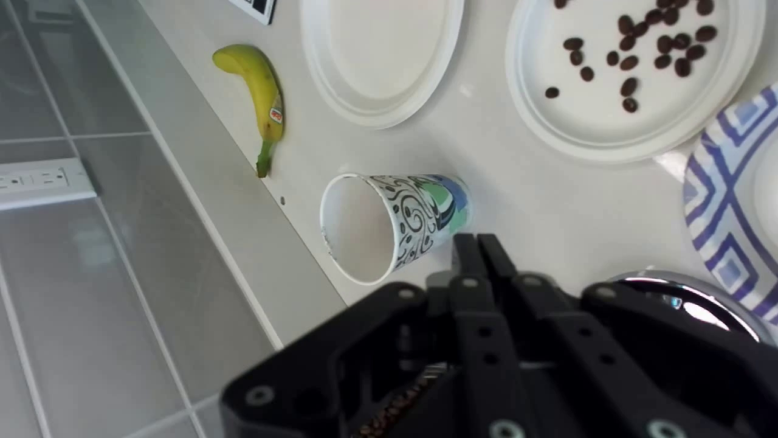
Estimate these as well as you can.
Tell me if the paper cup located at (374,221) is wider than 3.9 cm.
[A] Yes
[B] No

A

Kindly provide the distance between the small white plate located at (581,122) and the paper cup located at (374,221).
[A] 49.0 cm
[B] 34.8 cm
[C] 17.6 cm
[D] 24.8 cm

C

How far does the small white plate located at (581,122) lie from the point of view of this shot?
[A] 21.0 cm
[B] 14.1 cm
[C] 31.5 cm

C

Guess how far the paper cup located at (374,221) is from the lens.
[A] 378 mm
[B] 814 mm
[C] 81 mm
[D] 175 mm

A

